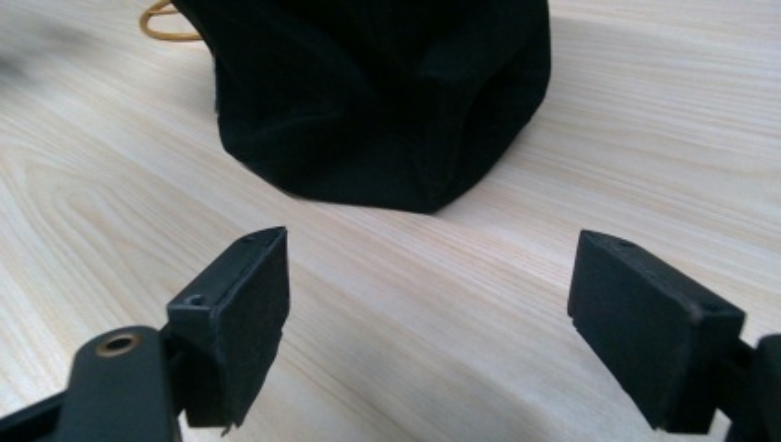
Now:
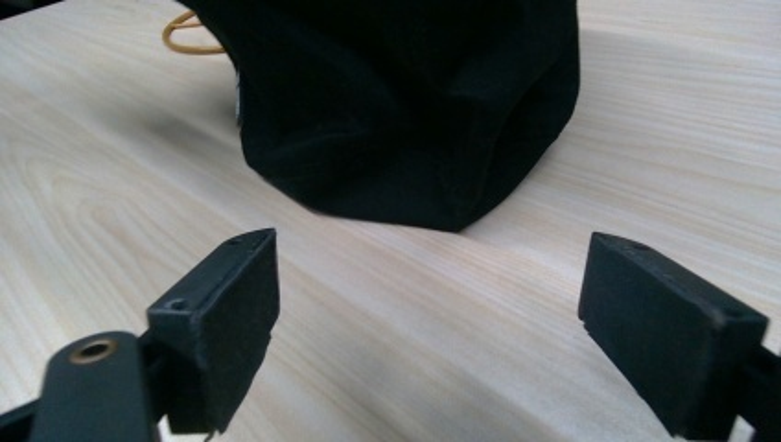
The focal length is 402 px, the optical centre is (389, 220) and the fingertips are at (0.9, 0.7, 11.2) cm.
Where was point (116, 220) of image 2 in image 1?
[93, 205]
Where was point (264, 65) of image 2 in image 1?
[238, 49]
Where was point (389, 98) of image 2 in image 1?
[361, 80]
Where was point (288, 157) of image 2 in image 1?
[264, 141]
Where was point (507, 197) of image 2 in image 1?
[480, 180]
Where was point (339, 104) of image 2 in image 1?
[313, 86]
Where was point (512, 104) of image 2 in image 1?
[480, 85]
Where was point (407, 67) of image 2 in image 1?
[377, 48]
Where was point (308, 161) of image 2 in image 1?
[284, 144]
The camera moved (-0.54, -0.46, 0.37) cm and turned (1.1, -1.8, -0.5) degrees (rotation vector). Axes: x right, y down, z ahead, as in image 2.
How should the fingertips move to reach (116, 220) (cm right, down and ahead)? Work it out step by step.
Match in image 1: (93, 205)
Lens distortion: small
With the camera's turn undone = (93, 205) rotated by (-1.1, 1.8, 0.5) degrees = (112, 211)
Disparity in y = 211 - 220 = -9 px, too small to triangulate
Depth ≈ 20.8 cm
Right of the camera ≈ -14.3 cm
Down from the camera ≈ 0.0 cm
Offset = (right, down, depth) - fingertips = (-14.3, 0.0, 20.8) - (0.9, 0.7, 11.2) = (-15.2, -0.7, 9.6) cm
Is that point where the fingertips would close? no
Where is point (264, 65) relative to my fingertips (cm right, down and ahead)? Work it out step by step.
Match in image 1: (238, 49)
Lens distortion: small
With the camera's turn undone = (238, 49) rotated by (-1.1, 1.8, 0.5) degrees = (255, 59)
Disparity in x = 255 - 264 = -9 px, too small to triangulate
Depth ≈ 15.6 cm
Right of the camera = (x - centre x) * depth / focal length = (264 - 389) * 15.6 / 402 = -4.9 cm
Down from the camera = (y - centre y) * depth / focal length = (65 - 220) * 15.6 / 402 = -6.0 cm
Offset = (right, down, depth) - fingertips = (-4.9, -6.0, 15.6) - (0.9, 0.7, 11.2) = (-5.8, -6.7, 4.4) cm
Is that point where the fingertips would close? no
